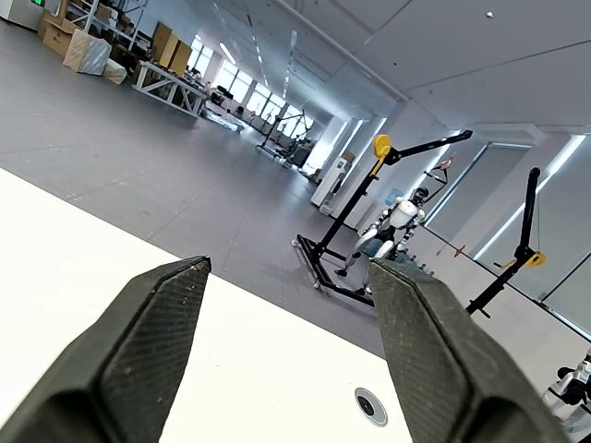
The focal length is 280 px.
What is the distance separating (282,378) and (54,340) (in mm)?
247

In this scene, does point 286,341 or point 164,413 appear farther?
point 286,341

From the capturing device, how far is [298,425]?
321 millimetres

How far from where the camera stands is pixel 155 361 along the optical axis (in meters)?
0.065

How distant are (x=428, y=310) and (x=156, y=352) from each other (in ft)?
0.209

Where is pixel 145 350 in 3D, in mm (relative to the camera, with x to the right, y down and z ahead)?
(-33, 24, 61)

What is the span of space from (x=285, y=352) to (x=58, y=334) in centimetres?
26.8

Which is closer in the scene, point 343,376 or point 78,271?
point 78,271

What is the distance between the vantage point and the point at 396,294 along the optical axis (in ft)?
0.254

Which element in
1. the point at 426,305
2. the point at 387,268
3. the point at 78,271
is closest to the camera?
the point at 426,305

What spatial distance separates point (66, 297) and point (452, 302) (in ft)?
1.184

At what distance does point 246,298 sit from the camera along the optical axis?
1.537ft

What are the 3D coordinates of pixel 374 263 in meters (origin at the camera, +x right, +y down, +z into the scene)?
(0.027, 0.007, 0.095)

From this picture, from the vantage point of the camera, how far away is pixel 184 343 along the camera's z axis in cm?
8.1

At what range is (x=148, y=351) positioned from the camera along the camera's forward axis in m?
0.062

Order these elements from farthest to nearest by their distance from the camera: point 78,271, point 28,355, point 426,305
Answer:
point 78,271
point 28,355
point 426,305

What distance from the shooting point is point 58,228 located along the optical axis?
369mm

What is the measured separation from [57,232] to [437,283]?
0.453 m

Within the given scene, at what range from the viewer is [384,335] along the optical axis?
0.088 m

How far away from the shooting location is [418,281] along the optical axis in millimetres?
73

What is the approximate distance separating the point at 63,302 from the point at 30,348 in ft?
0.200

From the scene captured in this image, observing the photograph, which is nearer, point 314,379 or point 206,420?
point 206,420

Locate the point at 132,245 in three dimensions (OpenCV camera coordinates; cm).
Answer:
(-24.7, 0.5, 42.6)
